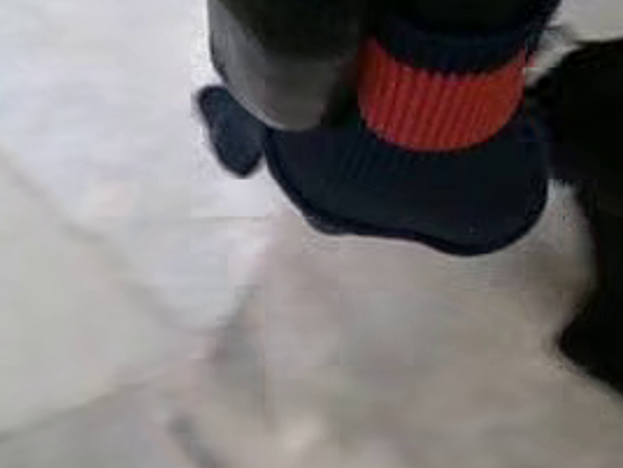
spatial distance the marble floor at (17, 392) to the spot at pixel (412, 47): 0.616 meters
true distance the spot at pixel (559, 438) to the spot at pixel (91, 173): 0.367 meters
camera depth of the marble floor at (17, 392): 0.641 meters
the spot at pixel (310, 362) depth (from camera): 0.639 meters
the spot at pixel (91, 173) observed depth: 0.614 meters
the spot at pixel (559, 438) depth: 0.652 meters
the spot at pixel (191, 292) distance from viewpoint: 0.629 meters
